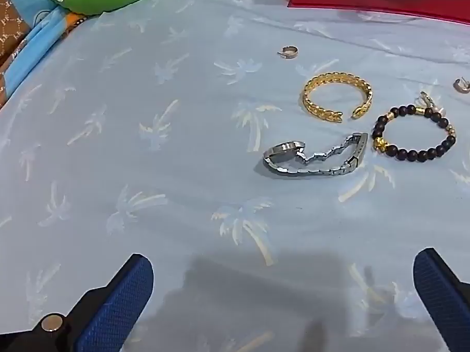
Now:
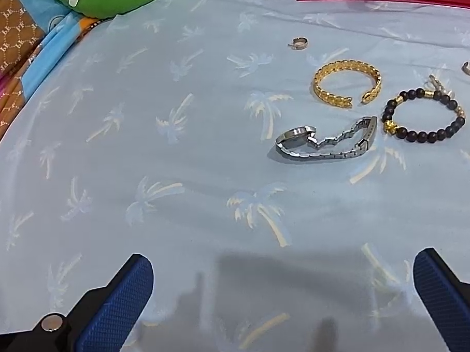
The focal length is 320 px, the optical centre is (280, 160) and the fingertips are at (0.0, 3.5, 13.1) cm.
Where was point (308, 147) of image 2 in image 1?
[296, 162]
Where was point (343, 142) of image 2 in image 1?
[332, 158]
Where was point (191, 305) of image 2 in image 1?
[175, 320]
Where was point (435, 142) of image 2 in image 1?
[425, 161]
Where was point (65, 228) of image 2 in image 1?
[44, 234]
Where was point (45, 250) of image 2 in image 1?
[24, 256]
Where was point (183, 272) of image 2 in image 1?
[166, 285]
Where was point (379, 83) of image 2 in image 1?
[370, 97]
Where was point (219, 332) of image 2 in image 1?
[203, 348]
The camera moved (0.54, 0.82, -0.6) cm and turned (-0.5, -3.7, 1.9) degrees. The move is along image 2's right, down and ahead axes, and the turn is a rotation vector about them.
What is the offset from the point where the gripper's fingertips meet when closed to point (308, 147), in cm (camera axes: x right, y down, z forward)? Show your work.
Same point in image 1: (296, 162)
Lens distortion: small
Corrected for the turn = (296, 162) rotated by (0.5, 3.7, -1.9) degrees = (317, 158)
Disparity in y = 158 - 147 = 11 px
Pixels from centre = 158 - 160 = -2 px
Depth = (focal length · move down - pixels from centre · move ahead) / disparity = (320 · 0.82 - (-2) · (-0.6)) / 11 = (262.4 - 1.2) / 11 = 261.2 / 11 = 23.7 cm
Right of the camera = (x - centre x) · depth / focal length = (308 - 280) · 23.7 / 320 = 2.1 cm
Down from the camera = (y - centre y) · depth / focal length = (147 - 160) · 23.7 / 320 = -1.0 cm
Offset = (right, down, depth) - fingertips = (2.1, -1.0, 23.7) - (0.0, 3.5, 13.1) = (2.1, -4.5, 10.6) cm
Would closing now pinch that exact spot? no
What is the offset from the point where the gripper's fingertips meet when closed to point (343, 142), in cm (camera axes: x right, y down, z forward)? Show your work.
Same point in image 1: (332, 158)
Lens distortion: too large to triangulate
Depth ≈ 23.5 cm
Right of the camera = (x - centre x) · depth / focal length = (343 - 280) · 23.5 / 320 = 4.6 cm
Down from the camera = (y - centre y) · depth / focal length = (142 - 160) · 23.5 / 320 = -1.3 cm
Offset = (right, down, depth) - fingertips = (4.6, -1.3, 23.5) - (0.0, 3.5, 13.1) = (4.6, -4.8, 10.4) cm
Would closing now pinch that exact spot? no
